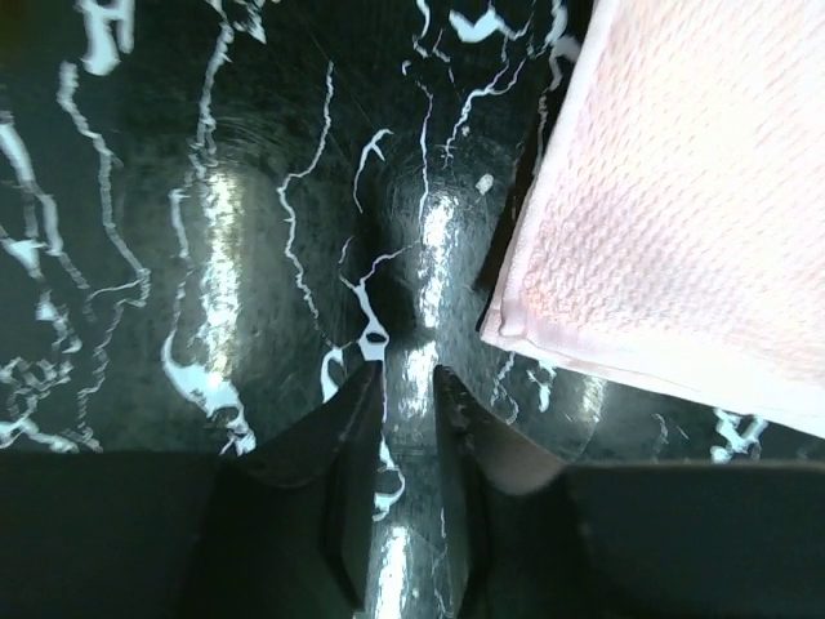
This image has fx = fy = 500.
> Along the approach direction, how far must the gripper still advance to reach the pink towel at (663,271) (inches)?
The pink towel at (663,271): 1.9 in.
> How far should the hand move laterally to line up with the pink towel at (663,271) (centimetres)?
Maybe 9.2 cm to the right.
